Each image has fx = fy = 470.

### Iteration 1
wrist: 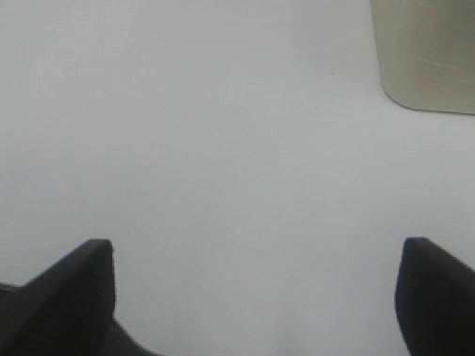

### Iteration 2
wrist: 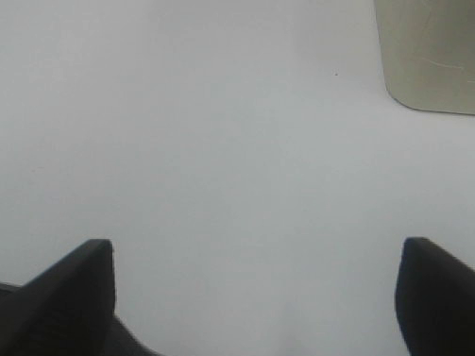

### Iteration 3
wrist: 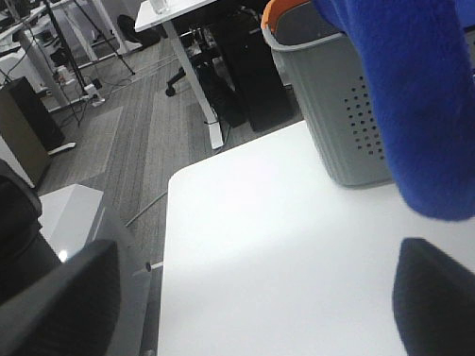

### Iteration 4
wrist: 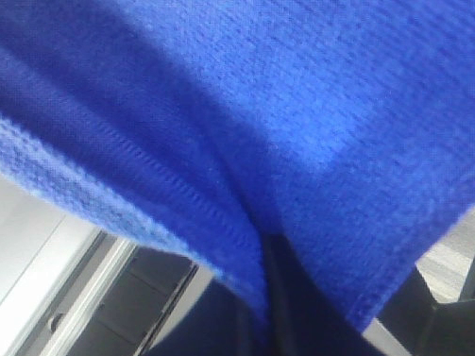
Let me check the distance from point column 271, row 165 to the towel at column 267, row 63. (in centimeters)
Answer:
2.5cm.
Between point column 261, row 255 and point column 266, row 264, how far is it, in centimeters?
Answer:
0.4cm.
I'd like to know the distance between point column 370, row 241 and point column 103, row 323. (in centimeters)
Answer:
27.9cm.
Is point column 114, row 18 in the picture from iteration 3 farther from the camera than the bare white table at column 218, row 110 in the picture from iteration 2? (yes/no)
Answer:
Yes.
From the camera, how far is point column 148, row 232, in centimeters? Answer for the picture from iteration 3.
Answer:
189.0cm.
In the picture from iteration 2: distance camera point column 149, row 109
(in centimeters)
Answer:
40.7cm.
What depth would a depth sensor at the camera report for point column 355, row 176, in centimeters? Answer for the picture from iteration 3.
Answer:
53.8cm.
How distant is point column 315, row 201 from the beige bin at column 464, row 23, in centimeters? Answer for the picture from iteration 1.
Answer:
16.6cm.
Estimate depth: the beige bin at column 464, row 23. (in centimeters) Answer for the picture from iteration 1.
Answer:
32.3cm.
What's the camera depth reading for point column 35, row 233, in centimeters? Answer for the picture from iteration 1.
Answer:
34.7cm.
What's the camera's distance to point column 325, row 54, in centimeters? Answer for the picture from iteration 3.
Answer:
44.8cm.
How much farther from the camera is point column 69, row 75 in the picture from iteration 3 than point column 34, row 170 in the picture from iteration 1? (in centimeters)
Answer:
356.0cm.
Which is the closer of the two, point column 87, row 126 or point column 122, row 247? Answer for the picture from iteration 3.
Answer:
Point column 122, row 247.
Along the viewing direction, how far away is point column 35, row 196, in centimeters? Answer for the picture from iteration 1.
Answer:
36.2cm.
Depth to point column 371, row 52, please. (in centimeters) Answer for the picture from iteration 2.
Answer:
45.0cm.
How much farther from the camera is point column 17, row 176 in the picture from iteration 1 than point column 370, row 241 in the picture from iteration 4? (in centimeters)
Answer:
26.3cm.
